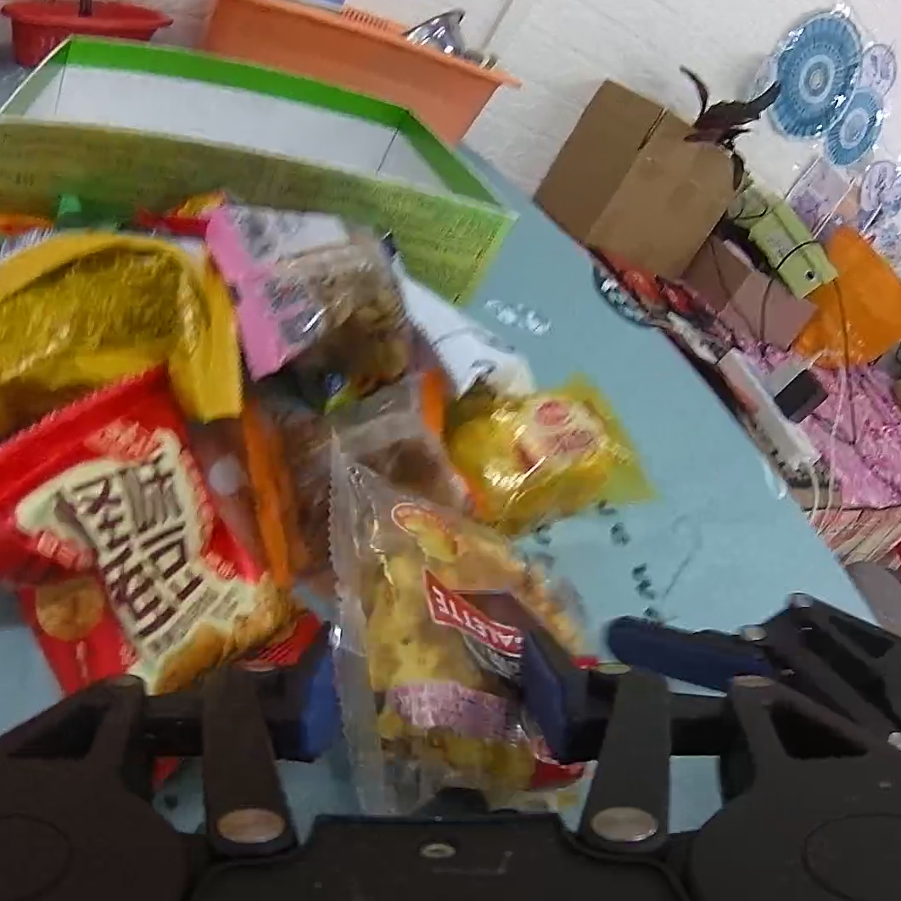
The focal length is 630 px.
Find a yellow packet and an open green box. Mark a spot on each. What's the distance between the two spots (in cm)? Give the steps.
Yellow packet: pixel (549, 452), depth ≈ 22.1 cm
Open green box: pixel (218, 158), depth ≈ 23.0 cm
Gap in the image plane ≈ 18.4 cm
Depth gap = 23.0 − 22.1 = 0.9 cm
Distance = √(gap in the image plane² + depth gap²) = √(18.4² + 0.9²) = 18.4 cm
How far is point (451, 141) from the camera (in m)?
0.544
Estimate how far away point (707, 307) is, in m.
0.905
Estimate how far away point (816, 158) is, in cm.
101.5
